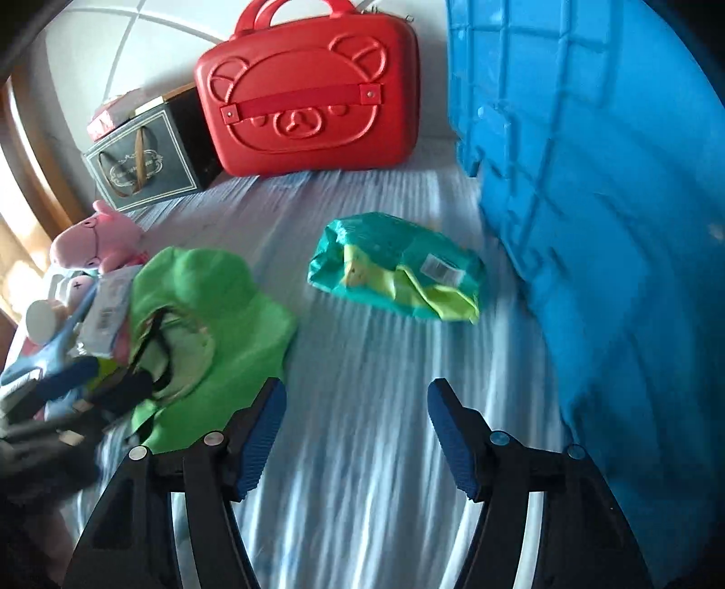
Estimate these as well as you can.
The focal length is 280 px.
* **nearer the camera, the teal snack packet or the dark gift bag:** The teal snack packet.
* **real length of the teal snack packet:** 136 mm.
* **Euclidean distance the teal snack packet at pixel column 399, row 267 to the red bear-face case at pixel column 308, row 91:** 247 mm.
